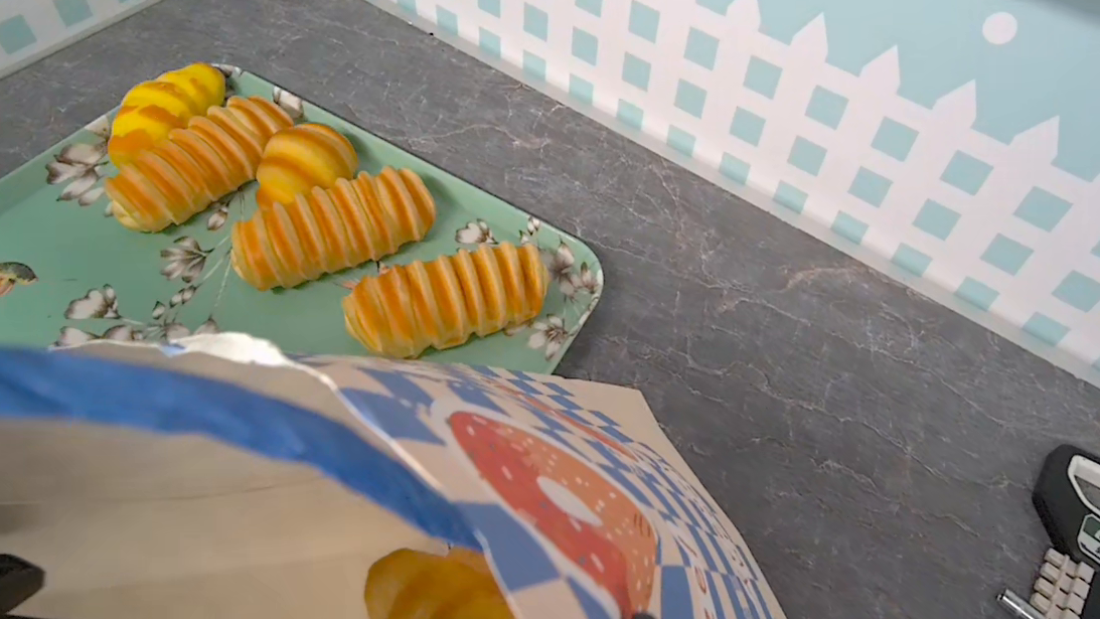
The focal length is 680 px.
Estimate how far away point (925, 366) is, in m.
0.531
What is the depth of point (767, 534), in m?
0.440
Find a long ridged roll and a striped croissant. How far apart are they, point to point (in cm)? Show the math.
Long ridged roll: pixel (316, 234), depth ≈ 49.3 cm
Striped croissant: pixel (202, 162), depth ≈ 52.8 cm
Difference across the image ≈ 11.8 cm
Depth difference = 52.8 − 49.3 = 3.5 cm
Total distance = √(difference across the image² + depth difference²) = √(11.8² + 3.5²) = 12.3 cm
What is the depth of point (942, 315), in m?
0.562
